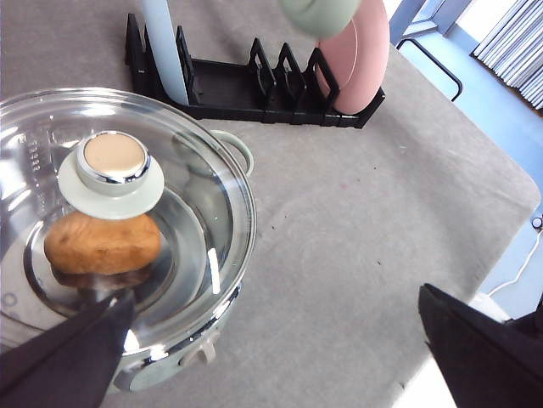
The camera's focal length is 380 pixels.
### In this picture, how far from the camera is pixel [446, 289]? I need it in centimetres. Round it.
The camera is 58 centimetres from pixel [446, 289].

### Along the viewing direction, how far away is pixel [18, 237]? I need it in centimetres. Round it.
Close to 35 centimetres.

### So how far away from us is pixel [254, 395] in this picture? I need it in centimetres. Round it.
40 centimetres or so.

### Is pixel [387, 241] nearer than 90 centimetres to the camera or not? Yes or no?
yes

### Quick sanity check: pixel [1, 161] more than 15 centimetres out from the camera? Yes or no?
yes

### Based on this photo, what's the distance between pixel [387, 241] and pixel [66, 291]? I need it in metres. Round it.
Roughly 0.43 metres.

